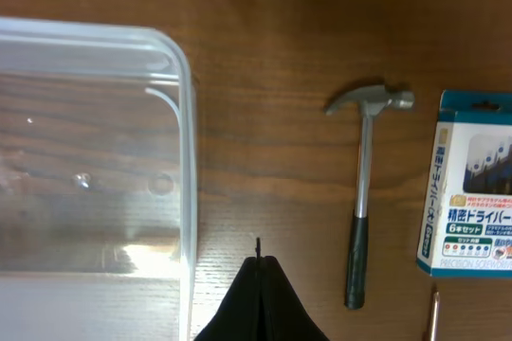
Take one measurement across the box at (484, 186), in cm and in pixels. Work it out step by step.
Actual span: about 14.9 cm
Edges: (471, 277), (498, 93)
Span in the image = sqrt((498 - 471)^2 + (277 - 93)^2) = 186 px
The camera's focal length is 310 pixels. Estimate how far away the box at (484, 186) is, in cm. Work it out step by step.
Depth = focal length * actual span / span in the image = 310 * 14.9 / 186 = 24.8 cm
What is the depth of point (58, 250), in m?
0.247
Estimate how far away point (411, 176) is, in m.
0.252
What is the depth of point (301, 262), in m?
0.260
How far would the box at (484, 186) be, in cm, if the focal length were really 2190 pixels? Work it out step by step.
Depth = focal length * actual span / span in the image = 2190 * 14.9 / 186 = 175.4 cm
